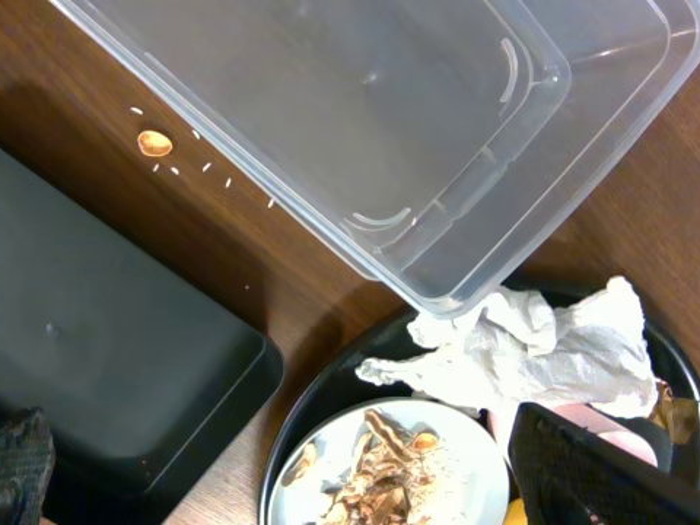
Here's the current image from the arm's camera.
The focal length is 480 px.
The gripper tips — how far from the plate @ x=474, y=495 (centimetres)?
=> 34.4 centimeters
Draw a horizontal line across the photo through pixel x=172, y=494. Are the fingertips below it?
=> no
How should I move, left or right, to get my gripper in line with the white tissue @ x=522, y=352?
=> right
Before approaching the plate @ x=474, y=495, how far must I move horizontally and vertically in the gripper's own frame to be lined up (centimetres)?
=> right by 14.7 centimeters, down by 25.3 centimeters
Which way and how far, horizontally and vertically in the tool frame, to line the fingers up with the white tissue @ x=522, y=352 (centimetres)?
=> right by 15.9 centimeters, down by 12.1 centimeters
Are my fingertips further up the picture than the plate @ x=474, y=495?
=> yes
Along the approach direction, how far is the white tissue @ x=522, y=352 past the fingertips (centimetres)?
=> 18.8 centimeters
